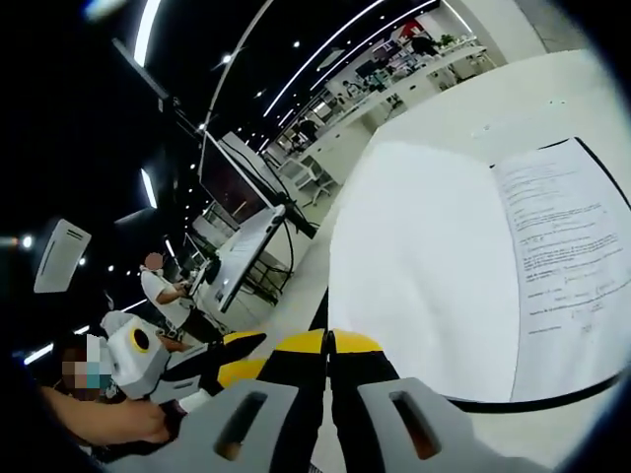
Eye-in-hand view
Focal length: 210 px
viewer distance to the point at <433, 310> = 18.4 centimetres
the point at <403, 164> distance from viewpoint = 46.8 centimetres
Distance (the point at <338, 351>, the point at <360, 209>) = 42.3 centimetres
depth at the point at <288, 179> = 329.8 centimetres
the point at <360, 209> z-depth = 48.0 centimetres
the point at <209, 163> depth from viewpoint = 45.0 centimetres
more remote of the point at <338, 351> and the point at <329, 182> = The point at <329, 182>
